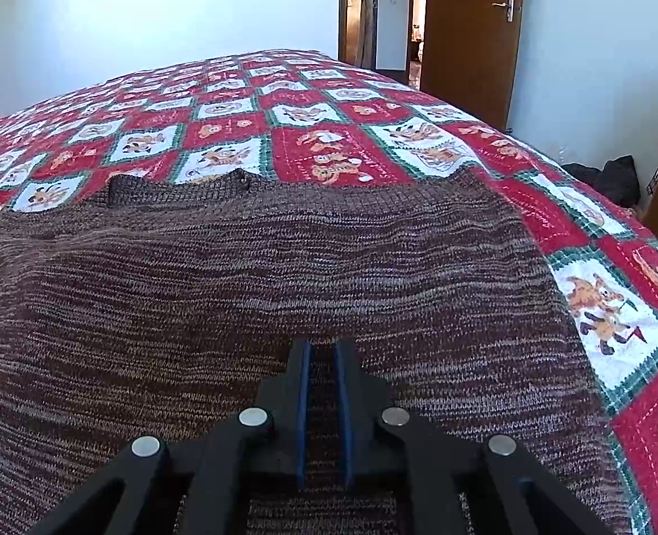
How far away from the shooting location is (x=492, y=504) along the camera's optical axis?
51 millimetres

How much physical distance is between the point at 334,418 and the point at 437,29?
2821mm

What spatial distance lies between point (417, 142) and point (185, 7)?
81.38 inches

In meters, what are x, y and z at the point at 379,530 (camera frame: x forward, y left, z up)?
(0.077, -0.015, -0.074)

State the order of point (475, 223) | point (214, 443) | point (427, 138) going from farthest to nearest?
point (427, 138)
point (475, 223)
point (214, 443)

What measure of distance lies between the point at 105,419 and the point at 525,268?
17.5 centimetres

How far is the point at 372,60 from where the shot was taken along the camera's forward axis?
345.9 centimetres

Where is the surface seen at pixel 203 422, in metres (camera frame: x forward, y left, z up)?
(0.099, 0.040, -0.050)

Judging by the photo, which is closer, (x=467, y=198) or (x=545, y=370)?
(x=545, y=370)

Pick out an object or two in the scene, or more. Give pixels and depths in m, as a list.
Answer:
- sweater [223,299]: 0.135 m

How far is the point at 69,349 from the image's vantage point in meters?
0.105

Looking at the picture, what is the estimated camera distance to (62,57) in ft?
4.419

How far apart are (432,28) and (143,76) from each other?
7.352ft

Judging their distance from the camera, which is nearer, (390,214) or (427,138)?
(390,214)

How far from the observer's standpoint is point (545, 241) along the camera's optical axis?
0.182 meters

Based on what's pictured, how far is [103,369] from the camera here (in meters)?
0.104

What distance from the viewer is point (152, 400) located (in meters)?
0.101

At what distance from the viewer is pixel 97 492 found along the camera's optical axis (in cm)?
4.7
